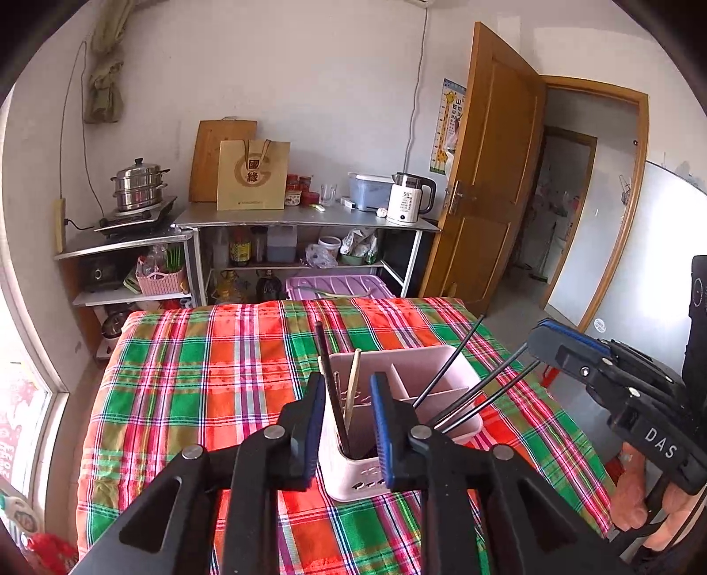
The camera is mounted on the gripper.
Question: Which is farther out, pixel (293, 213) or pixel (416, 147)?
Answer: I'd go with pixel (416, 147).

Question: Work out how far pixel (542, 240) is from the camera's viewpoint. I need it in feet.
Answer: 10.0 ft, roughly.

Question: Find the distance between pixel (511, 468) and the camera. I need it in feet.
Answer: The depth is 0.2 ft.

